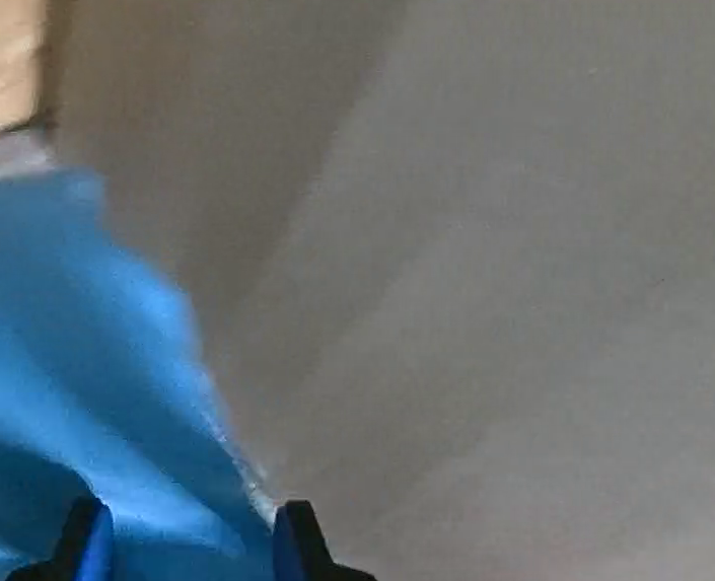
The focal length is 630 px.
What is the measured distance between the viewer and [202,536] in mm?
118

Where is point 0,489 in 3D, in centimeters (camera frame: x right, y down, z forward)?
(-7.2, 4.1, 10.8)

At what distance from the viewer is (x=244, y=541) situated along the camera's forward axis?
120 mm

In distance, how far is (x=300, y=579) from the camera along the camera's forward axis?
9.4 centimetres

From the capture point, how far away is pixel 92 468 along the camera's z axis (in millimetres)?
116

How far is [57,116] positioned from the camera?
12.34 inches

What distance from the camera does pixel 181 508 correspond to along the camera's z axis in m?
0.12

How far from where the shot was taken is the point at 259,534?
123mm

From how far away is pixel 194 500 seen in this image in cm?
12.1

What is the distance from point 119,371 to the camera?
13.1 centimetres
